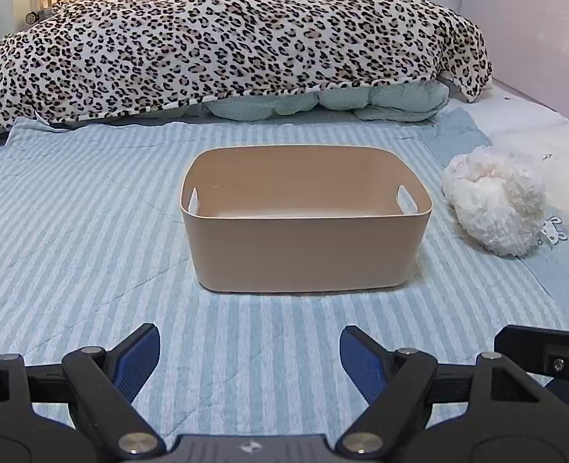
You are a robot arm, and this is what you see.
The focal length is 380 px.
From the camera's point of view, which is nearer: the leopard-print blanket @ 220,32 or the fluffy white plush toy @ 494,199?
fluffy white plush toy
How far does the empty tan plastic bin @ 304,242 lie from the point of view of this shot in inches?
16.2
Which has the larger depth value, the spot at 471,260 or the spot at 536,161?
spot at 536,161
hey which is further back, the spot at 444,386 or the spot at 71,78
spot at 71,78
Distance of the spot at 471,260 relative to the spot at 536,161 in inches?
15.3
